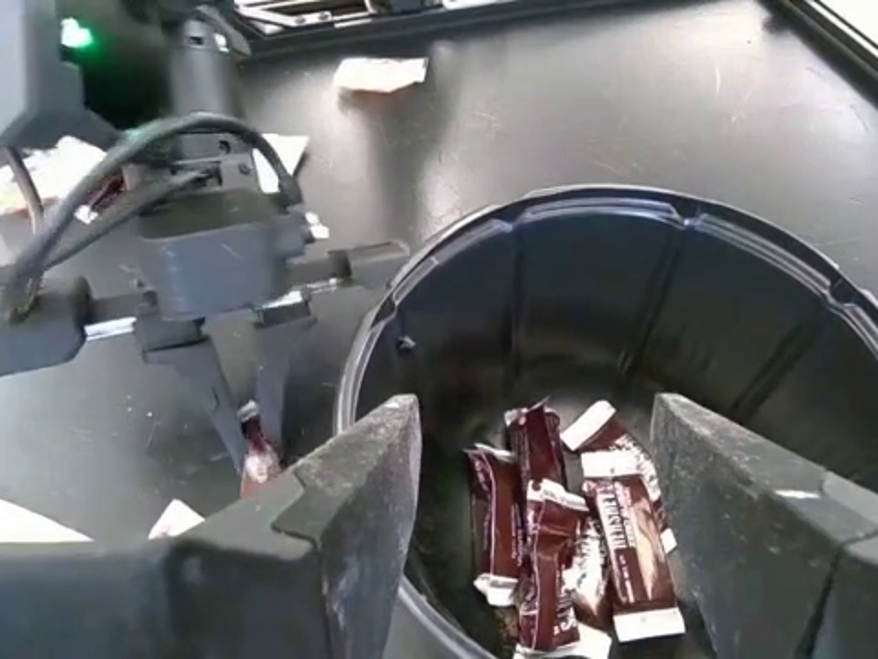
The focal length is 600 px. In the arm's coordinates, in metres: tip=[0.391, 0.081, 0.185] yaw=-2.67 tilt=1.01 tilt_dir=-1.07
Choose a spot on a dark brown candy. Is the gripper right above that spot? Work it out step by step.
Dark brown candy: pixel (492, 464)
Spot straight below the gripper: (525, 622)
Offset right in the picture ≈ -0.013 m
Offset up in the picture ≈ 0.069 m
Picture right, in the arm's axes = (cos(yaw), sin(yaw)) = (cos(-2.67), sin(-2.67)) = (-0.891, -0.454)
Picture up, in the arm's axes = (-sin(yaw), cos(yaw)) = (0.454, -0.891)
Move = offset right · picture right + offset up · picture up = -0.013 · (-0.891, -0.454) + 0.069 · (0.454, -0.891) = (0.043, -0.056) m
Target = tip + move = (0.391, 0.081) + (0.043, -0.056) = (0.434, 0.025) m
Distance to move = √(0.043² + (-0.056)²) = 0.071 m
Lined up (within 0.02 m)? 0.071 ≥ 0.02, so no
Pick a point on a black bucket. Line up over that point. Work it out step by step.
Black bucket: pixel (619, 293)
Spot straight below the gripper: (525, 622)
Offset right in the picture ≈ 0.046 m
Offset up in the picture ≈ 0.118 m
Picture right, in the arm's axes = (cos(yaw), sin(yaw)) = (cos(-2.67), sin(-2.67)) = (-0.891, -0.454)
Picture up, in the arm's axes = (-sin(yaw), cos(yaw)) = (0.454, -0.891)
Move = offset right · picture right + offset up · picture up = 0.046 · (-0.891, -0.454) + 0.118 · (0.454, -0.891) = (0.013, -0.126) m
Target = tip + move = (0.391, 0.081) + (0.013, -0.126) = (0.404, -0.045) m
Distance to move = √(0.013² + (-0.126)²) = 0.127 m
Lined up before moving (within 0.02 m)? 0.127 ≥ 0.02, so no
